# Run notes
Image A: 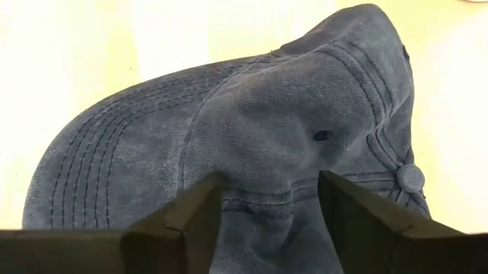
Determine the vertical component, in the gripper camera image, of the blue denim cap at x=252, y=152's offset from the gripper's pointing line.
Up 1.2 cm.

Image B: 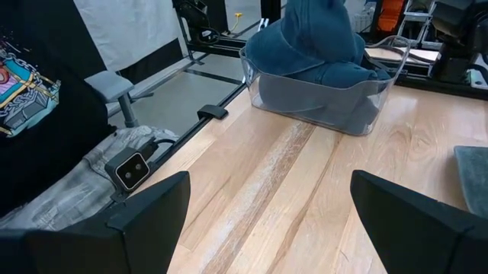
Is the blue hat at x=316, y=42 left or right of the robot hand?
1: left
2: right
2

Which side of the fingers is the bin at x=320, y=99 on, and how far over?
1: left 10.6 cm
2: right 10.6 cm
2

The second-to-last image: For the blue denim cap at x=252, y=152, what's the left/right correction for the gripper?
Left 0.7 cm.

